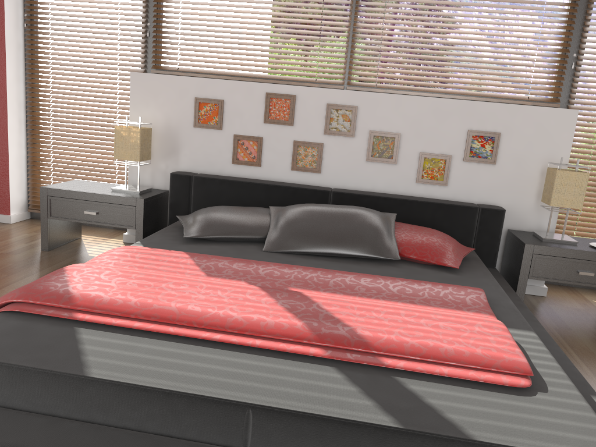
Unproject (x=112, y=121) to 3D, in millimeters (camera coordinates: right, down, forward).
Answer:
(-1401, -765, 3888)

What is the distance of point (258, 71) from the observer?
3.65 metres

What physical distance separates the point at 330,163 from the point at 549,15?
1.69 meters

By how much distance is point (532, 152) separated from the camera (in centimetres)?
324

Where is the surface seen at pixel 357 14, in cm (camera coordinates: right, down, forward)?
(40, -141, 348)

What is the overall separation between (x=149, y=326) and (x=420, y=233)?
168 cm

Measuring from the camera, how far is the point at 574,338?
107 inches

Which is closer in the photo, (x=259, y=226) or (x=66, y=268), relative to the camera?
(x=66, y=268)

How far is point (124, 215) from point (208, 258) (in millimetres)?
1141

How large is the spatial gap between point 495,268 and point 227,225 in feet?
5.58

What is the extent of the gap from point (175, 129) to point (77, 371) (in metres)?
2.42

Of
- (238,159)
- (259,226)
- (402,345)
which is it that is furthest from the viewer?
(238,159)

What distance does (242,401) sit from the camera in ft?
4.27

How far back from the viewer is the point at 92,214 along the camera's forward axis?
326 centimetres

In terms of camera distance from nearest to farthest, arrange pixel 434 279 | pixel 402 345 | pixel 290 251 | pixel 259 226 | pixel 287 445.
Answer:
1. pixel 287 445
2. pixel 402 345
3. pixel 434 279
4. pixel 290 251
5. pixel 259 226

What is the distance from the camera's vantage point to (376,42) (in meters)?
3.51

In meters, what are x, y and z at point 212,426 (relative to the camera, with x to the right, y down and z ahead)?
(-0.22, 0.52, 1.31)

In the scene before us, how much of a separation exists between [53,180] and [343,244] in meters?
2.59

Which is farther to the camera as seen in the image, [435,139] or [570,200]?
[435,139]

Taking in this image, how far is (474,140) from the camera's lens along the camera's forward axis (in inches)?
129

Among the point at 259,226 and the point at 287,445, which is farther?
the point at 259,226

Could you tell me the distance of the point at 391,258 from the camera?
2652 mm

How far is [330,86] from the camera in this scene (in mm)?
3592
